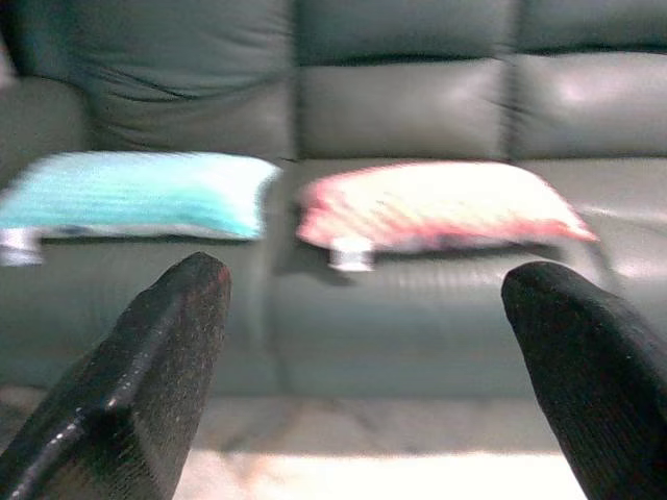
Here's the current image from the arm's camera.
The estimated distance from the pink pillow seen at x=433, y=204 to pixel x=455, y=196 is 1.6 inches.
Relative to the camera, the pink pillow seen at x=433, y=204 sits at a depth of 25.3 inches.
The Euclidean distance from pixel x=8, y=78 to pixel x=325, y=23 measures 30.5 inches.
Pixel x=263, y=414 appears at a camera distance of 36.2 inches.
The distance from the camera to pixel x=325, y=23 is 37.2 inches.
The 3D distance between pixel x=499, y=482 and pixel x=231, y=47 comes to 42.0 inches.
